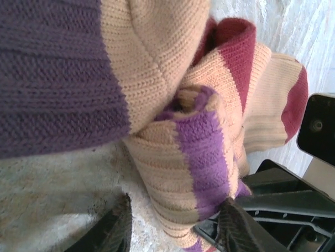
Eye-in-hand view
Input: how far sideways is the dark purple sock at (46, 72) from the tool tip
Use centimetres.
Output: My estimate is 3.1cm to the left.
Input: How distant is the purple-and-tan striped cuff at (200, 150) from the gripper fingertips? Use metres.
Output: Distance is 0.037m.
